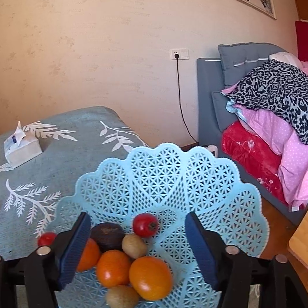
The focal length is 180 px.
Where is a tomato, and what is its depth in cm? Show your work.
Position in the image: (145, 225)
Opposite edges: (132, 224), (159, 226)
Size in pixels = √((159 − 132)² + (226 − 224)²) = 27 px
Real size ≈ 2.9 cm
Depth = focal length × real size / size in pixels = 180 × 2.9 / 27 = 19.3 cm
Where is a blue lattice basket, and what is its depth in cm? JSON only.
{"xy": [196, 177], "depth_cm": 20.3}
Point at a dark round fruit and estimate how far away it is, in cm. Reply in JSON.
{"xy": [108, 235], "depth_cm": 18.3}
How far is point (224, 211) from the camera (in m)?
0.167
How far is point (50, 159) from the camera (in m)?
0.378
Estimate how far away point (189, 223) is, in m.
0.104
